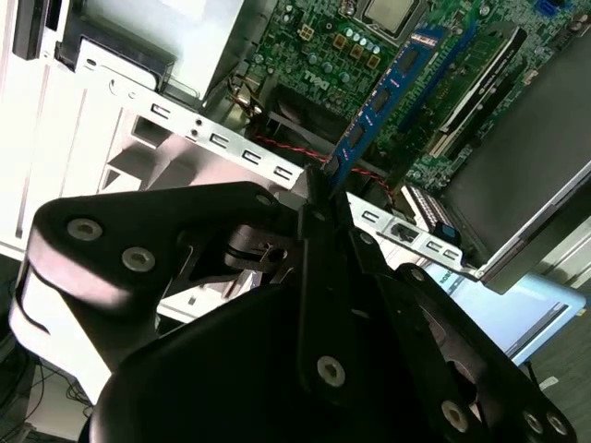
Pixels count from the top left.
Find the depth of the spot at pixel (336, 397).
Answer: 6.1 centimetres.
In this picture, how far from the camera is the spot at pixel (426, 298)?
Answer: 11.1 centimetres.
Which one's further back, the spot at pixel (405, 227) or the spot at pixel (151, 261)?
Answer: The spot at pixel (405, 227).
Next: depth of the spot at pixel (448, 72) minus depth of the spot at pixel (255, 115).
Answer: 4.6 centimetres.
What's the distance from my viewpoint to the spot at pixel (250, 264)?
Answer: 10.9 centimetres.
